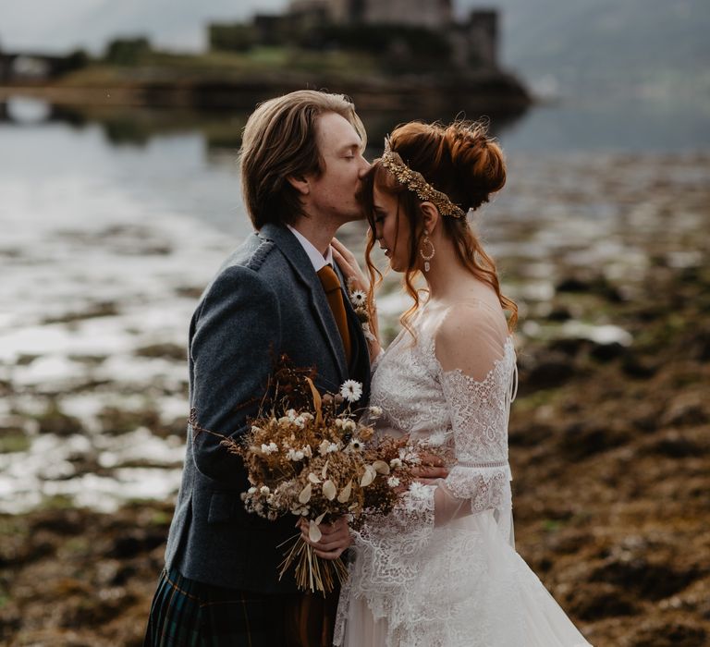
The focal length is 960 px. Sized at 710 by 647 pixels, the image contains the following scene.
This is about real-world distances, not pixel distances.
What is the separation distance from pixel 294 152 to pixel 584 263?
15252mm

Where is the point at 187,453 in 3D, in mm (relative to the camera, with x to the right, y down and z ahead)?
(-636, 492, 3648)

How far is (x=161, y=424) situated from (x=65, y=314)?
15.6 ft

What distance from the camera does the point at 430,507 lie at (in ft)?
11.0

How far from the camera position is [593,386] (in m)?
10.8

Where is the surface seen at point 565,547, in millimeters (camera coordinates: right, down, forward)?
(1472, 1569, 6742)

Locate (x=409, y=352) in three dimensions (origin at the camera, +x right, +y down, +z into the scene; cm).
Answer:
(20, 11, 357)

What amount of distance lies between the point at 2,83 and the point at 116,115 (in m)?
24.2

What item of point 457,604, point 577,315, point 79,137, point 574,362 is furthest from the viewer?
point 79,137

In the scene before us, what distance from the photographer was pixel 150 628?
3.71 meters

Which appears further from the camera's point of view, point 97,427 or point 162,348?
point 162,348

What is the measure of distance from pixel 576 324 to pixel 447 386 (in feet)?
34.4

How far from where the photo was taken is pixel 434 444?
3.46 metres

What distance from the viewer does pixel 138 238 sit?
66.4 ft

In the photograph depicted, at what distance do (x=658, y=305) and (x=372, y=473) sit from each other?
12029mm

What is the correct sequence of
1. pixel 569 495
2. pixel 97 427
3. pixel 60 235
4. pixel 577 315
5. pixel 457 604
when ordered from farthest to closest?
pixel 60 235
pixel 577 315
pixel 97 427
pixel 569 495
pixel 457 604

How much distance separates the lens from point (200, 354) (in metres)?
3.31

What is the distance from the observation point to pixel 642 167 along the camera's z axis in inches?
1490

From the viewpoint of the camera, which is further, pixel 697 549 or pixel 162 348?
pixel 162 348

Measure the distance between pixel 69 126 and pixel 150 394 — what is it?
43.7 meters

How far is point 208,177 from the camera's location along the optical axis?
30453 mm

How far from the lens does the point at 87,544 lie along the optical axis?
7.44 meters

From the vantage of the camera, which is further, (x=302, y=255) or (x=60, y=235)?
(x=60, y=235)
